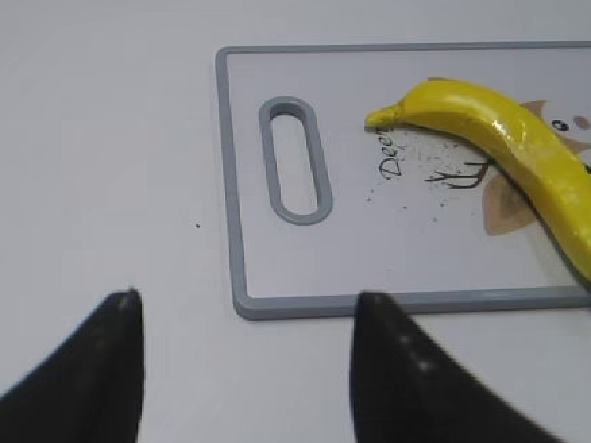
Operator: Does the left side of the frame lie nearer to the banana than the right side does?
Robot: No
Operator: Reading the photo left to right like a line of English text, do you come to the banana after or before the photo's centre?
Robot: After
